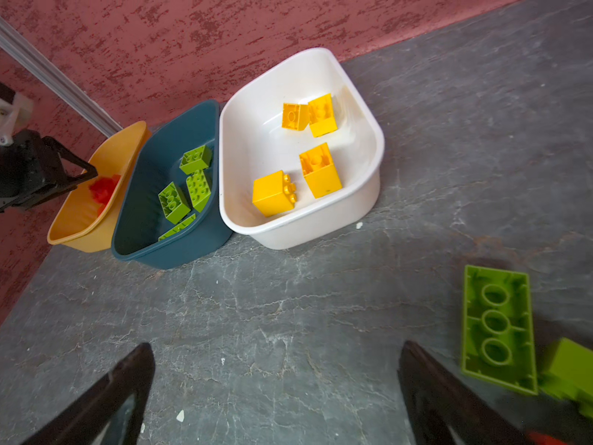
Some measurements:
If a person looks straight into the lens, is the yellow brick at pixel (320, 172) on their right side relative to the green brick at pixel (497, 326)? Return JSON.
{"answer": "yes"}
Compared with the green brick at pixel (497, 326), does the yellow brick at pixel (320, 172) need the focus ring turned more toward infinity? Return JSON.
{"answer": "yes"}
To slide the blue tub at pixel (189, 132) toward the centre of the photo, which side of it should I push, right or left? Return JSON.
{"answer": "left"}
If the frame stays fixed, which way must the picture move to put the blue tub at pixel (189, 132) in the centre, right or left? Return JSON.
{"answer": "right"}
After releasing the green brick at pixel (497, 326), which way in the camera image should the wrist move to get to the yellow brick at pixel (320, 172), right or left? Return JSON.
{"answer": "left"}
